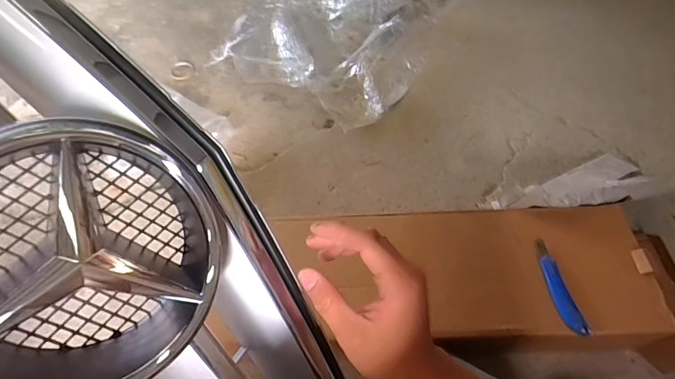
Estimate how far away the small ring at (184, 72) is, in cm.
141.7
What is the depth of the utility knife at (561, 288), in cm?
75.6
